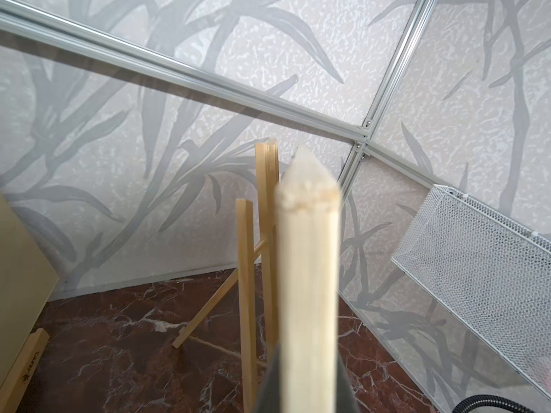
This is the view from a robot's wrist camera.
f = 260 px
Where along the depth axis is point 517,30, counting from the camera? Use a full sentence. Point 517,30 is at a depth of 45.9 centimeters.
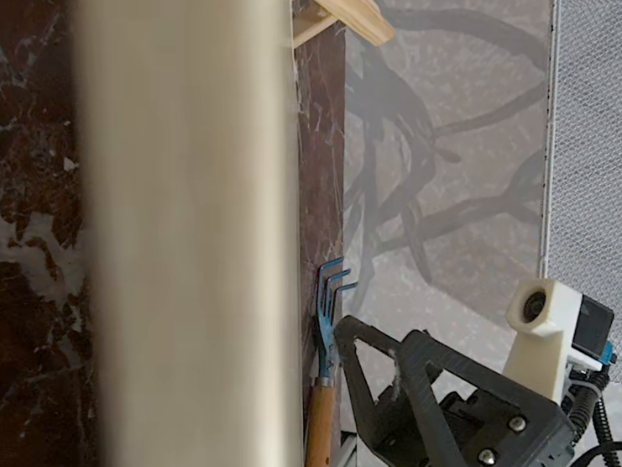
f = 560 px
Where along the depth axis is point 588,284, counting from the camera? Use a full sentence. Point 588,284 is at a depth of 65.1 centimeters.
